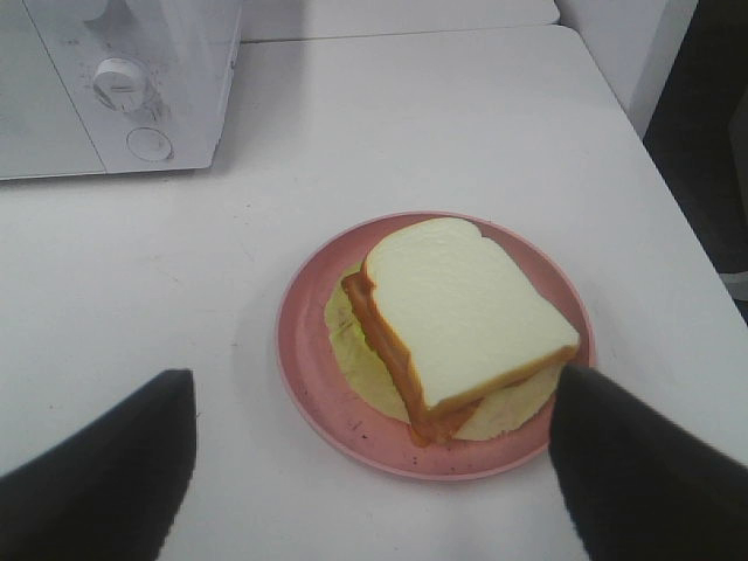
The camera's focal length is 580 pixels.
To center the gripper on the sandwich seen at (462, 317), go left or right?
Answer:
right
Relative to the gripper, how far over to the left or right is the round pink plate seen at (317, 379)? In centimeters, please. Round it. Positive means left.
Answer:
+3
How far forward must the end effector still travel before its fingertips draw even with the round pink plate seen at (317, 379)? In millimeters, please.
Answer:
237
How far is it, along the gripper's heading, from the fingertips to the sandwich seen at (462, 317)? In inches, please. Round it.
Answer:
9
